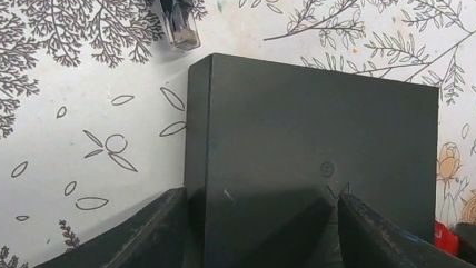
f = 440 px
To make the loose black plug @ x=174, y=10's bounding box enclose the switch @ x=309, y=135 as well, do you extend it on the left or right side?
right
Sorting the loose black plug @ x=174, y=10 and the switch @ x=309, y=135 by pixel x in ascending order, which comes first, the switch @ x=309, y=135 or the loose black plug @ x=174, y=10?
the loose black plug
